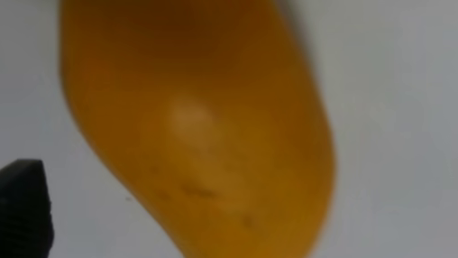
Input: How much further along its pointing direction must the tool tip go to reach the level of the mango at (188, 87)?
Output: 1.6 centimetres
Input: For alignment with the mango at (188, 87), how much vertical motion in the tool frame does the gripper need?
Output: 1.9 centimetres up
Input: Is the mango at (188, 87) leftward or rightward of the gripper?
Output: left
